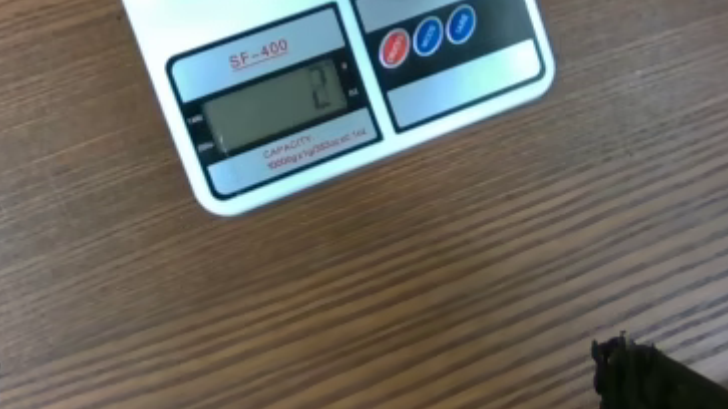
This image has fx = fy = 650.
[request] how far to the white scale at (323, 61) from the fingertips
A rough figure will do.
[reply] About 16cm
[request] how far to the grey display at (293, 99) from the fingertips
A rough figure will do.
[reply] About 16cm
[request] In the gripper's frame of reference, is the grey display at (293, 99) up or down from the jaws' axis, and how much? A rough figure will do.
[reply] Down by 2cm
